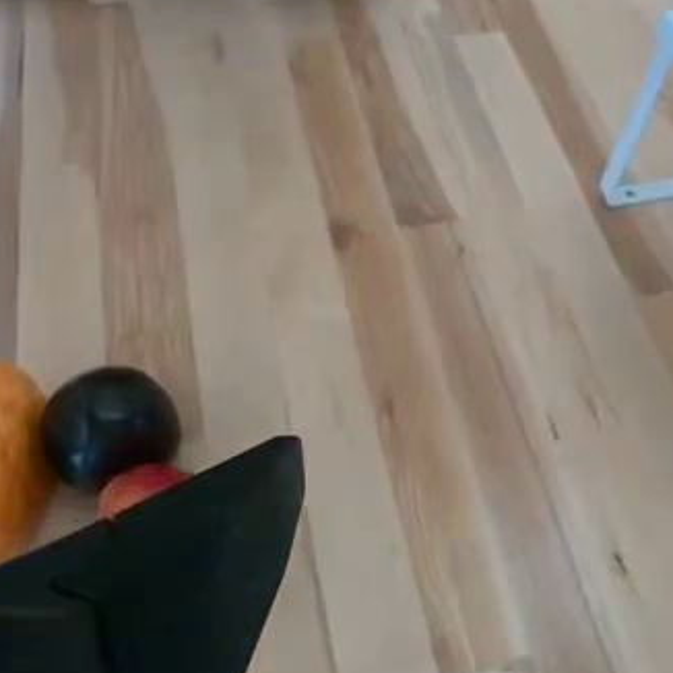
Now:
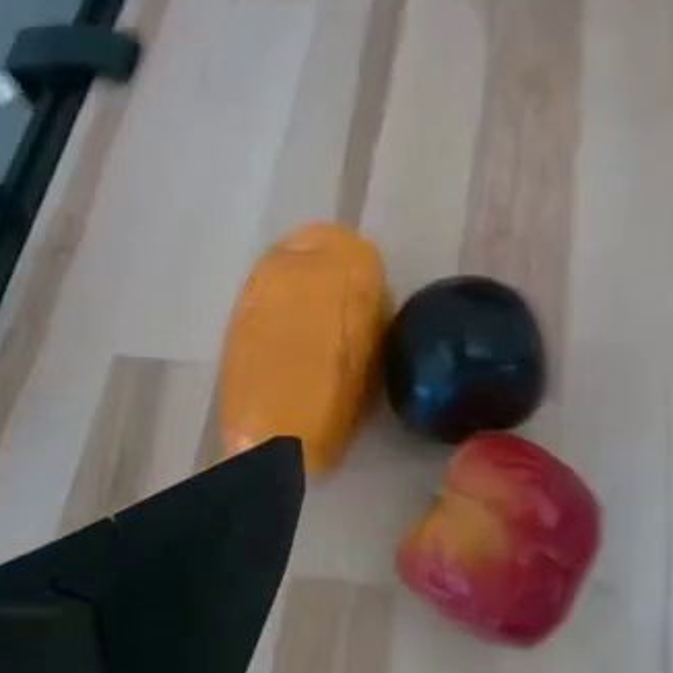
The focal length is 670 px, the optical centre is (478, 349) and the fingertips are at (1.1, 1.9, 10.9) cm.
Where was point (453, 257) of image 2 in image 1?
[101, 357]
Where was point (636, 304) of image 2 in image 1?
[250, 352]
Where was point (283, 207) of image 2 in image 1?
out of view
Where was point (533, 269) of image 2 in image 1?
[166, 349]
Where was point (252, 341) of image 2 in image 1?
out of view
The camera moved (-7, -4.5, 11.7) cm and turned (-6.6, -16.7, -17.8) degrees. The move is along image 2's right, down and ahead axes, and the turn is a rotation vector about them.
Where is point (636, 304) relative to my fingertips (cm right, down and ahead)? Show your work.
In image 1: (250, 352)
Lens distortion: small
Without the rotation = (250, 352) rotated by (6.6, 16.7, 17.8) degrees = (471, 239)
Parallax in x = 471 - 636 = -165 px
Pixels from centre = 471 - 478 = -7 px
Depth = (focal length * move right - pixels from centre * move ahead) / parallax = (670 * (-7) - (-7) * 11.7) / (-165) = (-4690 - (-81.9)) / (-165) = -4608.1 / (-165) = 27.9 cm
Right of the camera = (x - centre x) * depth / focal length = (636 - 478) * 27.9 / 670 = 6.6 cm
Down from the camera = (y - centre y) * depth / focal length = (304 - 349) * 27.9 / 670 = -1.9 cm
From the fingertips = (right, down, depth) - fingertips = (6.6, -1.9, 27.9) - (1.1, 1.9, 10.9) = (5.5, -3.8, 17.0) cm
Between the fingers? no
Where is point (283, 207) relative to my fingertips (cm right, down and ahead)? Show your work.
In image 1: out of view, so can't triangulate
Estimated depth: about 29.5 cm
Right of the camera = (x - centre x) * depth / focal length = (283 - 478) * 29.5 / 670 = -8.6 cm
Down from the camera = (y - centre y) * depth / focal length = (207 - 349) * 29.5 / 670 = -6.3 cm
From the fingertips = (right, down, depth) - fingertips = (-8.6, -6.3, 29.5) - (1.1, 1.9, 10.9) = (-9.7, -8.2, 18.6) cm
Between the fingers? no
